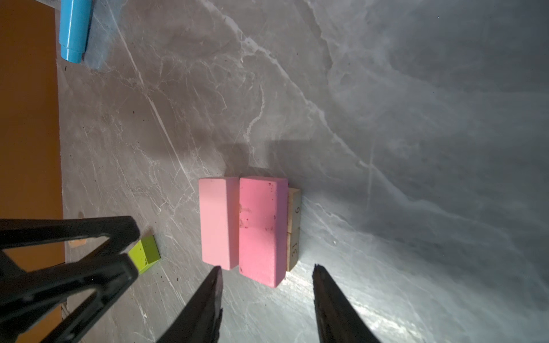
* **the bright pink bar near <264, 192> physical width:** 1.2 inches
* **the lime bar near <143, 254> or the bright pink bar near <264, 192> farther away:** the lime bar
* **3D dist the bright pink bar near <264, 192> to the lime bar near <143, 254>:** 7.9 inches
* **the bright pink bar near <264, 192> measured length:** 2.4 inches
